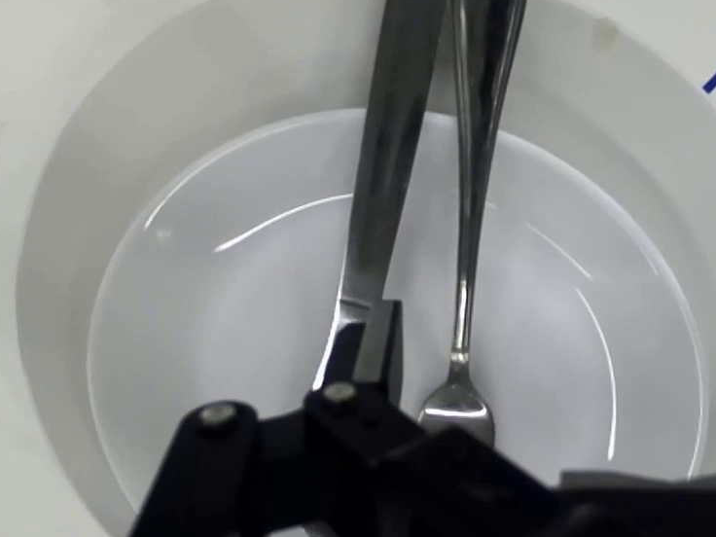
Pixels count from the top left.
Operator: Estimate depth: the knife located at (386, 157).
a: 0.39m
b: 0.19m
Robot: b
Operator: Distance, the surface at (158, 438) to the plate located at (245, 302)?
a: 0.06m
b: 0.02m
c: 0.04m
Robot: a
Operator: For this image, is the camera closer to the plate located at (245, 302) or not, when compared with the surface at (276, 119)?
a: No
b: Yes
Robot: a
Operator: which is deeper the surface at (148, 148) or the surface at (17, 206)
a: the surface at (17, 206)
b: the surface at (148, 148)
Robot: a
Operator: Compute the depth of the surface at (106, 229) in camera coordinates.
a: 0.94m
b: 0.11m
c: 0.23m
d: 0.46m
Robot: c
